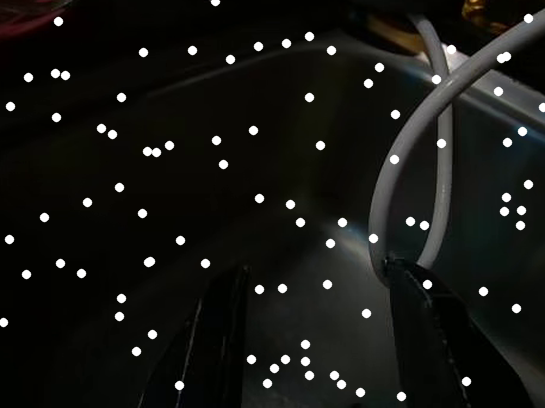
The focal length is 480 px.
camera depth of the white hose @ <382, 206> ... 8.7 inches
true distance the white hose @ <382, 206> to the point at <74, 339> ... 9.6 inches
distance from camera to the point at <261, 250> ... 16.8 inches
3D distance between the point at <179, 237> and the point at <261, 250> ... 3.2 inches
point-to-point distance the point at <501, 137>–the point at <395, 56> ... 3.9 inches
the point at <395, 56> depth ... 14.2 inches
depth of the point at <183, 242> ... 15.1 inches
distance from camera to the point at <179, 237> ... 14.8 inches
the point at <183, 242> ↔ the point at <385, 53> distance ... 8.4 inches
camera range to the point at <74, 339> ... 13.4 inches
